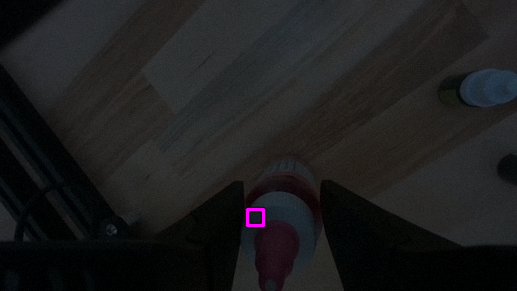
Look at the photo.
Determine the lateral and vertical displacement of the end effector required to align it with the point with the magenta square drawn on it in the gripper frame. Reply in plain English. Translate 0.5 inches left and 0.0 inches down.
